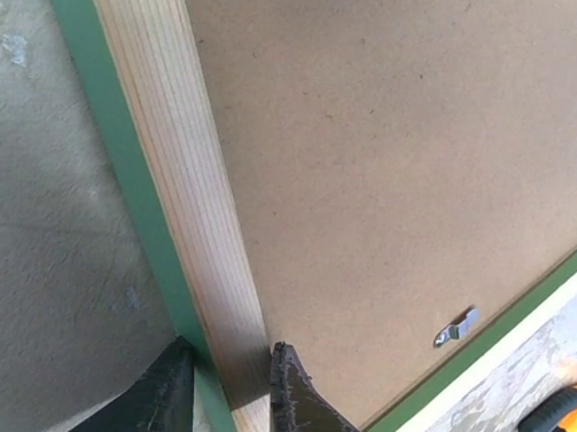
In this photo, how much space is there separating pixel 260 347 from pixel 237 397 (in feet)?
0.05

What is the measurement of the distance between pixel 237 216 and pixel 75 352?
1.95 inches

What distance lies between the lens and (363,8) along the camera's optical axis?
0.472 feet

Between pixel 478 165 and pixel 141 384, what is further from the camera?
pixel 478 165

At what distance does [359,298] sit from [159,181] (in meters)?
0.09

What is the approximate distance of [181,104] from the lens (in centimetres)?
11.4

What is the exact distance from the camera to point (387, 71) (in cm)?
15.7

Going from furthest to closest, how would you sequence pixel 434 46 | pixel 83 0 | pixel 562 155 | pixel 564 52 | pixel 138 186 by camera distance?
1. pixel 562 155
2. pixel 564 52
3. pixel 434 46
4. pixel 138 186
5. pixel 83 0

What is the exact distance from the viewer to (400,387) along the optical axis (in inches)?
9.02

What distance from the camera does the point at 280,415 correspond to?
95mm

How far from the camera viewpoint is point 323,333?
182mm

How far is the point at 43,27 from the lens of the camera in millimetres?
101

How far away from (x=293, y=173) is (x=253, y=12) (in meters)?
0.04

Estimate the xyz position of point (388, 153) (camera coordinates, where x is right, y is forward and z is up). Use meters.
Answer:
(0.029, 0.171, 0.018)

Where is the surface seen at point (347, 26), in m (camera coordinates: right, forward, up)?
(0.014, 0.142, 0.045)

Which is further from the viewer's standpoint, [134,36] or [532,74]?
[532,74]

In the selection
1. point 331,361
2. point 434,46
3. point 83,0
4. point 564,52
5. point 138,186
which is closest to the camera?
point 83,0

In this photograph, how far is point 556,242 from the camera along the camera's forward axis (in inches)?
10.72

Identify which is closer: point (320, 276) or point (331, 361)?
point (320, 276)

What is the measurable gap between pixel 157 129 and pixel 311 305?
0.266 feet

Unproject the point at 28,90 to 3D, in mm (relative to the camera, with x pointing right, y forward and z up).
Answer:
(-47, 102, 22)

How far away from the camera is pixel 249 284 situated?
14.3 cm

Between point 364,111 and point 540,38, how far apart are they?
83 mm
